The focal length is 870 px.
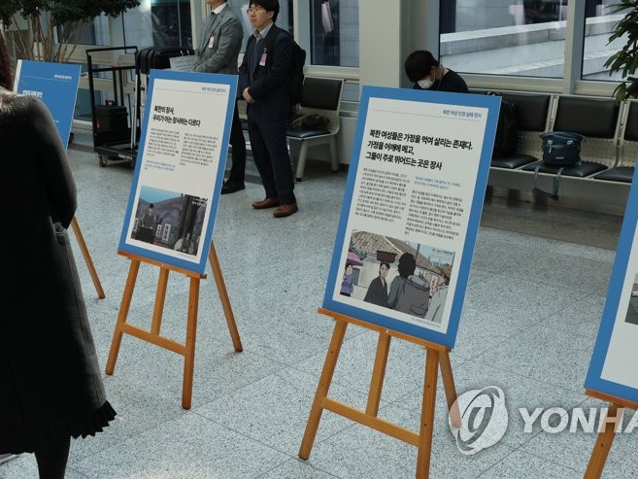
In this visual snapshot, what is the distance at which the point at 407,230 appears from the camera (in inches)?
110

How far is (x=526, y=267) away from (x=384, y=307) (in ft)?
8.50

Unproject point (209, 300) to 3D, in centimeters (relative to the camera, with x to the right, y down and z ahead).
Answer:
(-61, 34, 481)

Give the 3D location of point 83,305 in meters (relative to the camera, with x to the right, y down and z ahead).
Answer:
(-0.67, 0.19, 2.45)

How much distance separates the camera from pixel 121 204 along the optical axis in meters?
7.07

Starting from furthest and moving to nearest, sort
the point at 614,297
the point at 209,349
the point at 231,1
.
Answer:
1. the point at 231,1
2. the point at 209,349
3. the point at 614,297

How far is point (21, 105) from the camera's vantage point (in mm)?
2208

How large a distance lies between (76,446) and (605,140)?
4475 mm

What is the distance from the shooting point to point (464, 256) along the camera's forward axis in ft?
8.76

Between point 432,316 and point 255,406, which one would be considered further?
point 255,406

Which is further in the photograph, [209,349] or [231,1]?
[231,1]

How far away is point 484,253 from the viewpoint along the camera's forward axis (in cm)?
554

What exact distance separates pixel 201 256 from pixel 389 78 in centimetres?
424

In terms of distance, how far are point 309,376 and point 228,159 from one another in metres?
5.17

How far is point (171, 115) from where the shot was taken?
12.1 feet

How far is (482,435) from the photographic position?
3.27m

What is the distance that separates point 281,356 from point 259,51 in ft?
10.4

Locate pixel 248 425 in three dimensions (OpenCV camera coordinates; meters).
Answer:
(-0.28, 0.73, 3.41)

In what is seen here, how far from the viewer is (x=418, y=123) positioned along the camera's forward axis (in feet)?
9.16

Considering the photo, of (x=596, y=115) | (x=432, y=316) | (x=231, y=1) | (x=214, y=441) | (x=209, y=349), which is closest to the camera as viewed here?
(x=432, y=316)

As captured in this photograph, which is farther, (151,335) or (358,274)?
(151,335)

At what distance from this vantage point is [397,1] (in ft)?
23.4

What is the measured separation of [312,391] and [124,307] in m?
0.90
